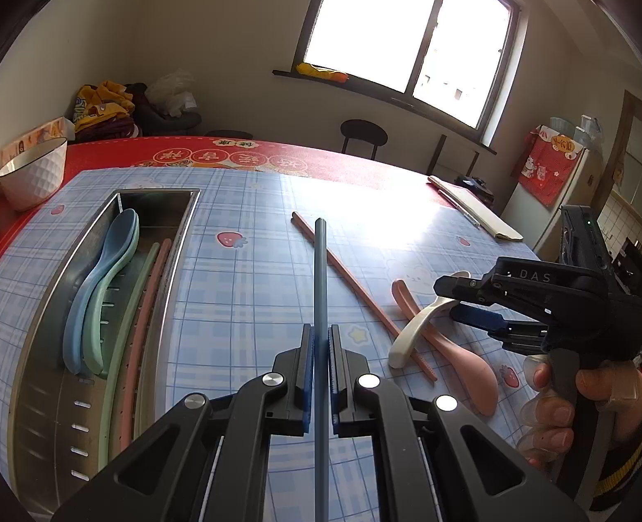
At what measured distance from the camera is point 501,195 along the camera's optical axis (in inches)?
64.48

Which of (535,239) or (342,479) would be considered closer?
(342,479)

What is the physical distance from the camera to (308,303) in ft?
0.647

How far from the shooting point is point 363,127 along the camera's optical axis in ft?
3.714

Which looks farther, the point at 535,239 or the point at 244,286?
the point at 535,239

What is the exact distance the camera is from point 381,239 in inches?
11.88

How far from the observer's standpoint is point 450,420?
5.7 centimetres

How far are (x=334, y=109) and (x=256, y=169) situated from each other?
971mm

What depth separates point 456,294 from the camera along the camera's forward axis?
17.7 centimetres

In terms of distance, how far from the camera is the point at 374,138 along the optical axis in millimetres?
1162

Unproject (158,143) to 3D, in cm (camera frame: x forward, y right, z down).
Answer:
(41.6, -34.5, -25.3)

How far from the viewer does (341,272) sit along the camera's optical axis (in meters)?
0.233

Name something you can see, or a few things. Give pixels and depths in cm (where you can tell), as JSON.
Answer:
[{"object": "white ceramic bowl", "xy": [33, 173]}, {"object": "slim pink chopstick", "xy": [141, 321], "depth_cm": 13.5}, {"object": "thin blue chopstick", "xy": [320, 280]}, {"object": "smooth blue plastic spoon", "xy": [117, 240], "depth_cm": 16.0}, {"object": "mint-green plastic spoon", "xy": [95, 320]}, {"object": "slim green chopstick", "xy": [118, 356], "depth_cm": 11.2}]

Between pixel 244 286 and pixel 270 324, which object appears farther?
pixel 244 286

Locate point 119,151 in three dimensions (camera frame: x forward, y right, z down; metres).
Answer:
(0.353, -0.403, -0.222)

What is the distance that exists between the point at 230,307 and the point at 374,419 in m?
0.137

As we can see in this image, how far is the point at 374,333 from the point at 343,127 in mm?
1198

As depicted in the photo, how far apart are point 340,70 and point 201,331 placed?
1451 mm
